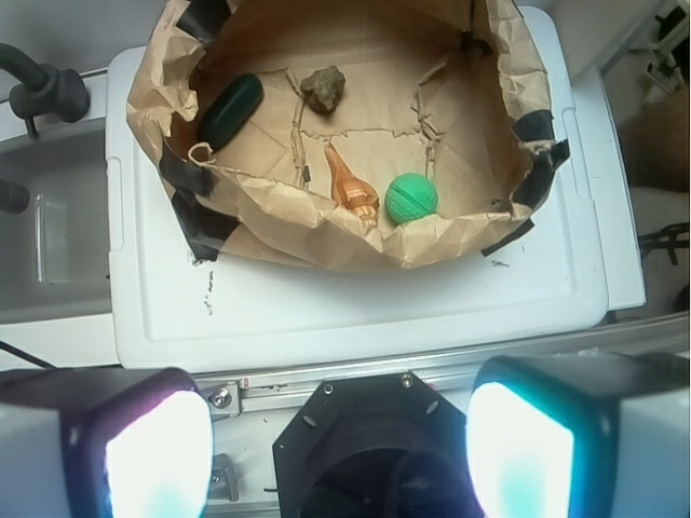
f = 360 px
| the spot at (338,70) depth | 30 cm |
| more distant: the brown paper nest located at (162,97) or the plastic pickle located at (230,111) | the plastic pickle |
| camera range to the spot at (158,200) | 30 cm |
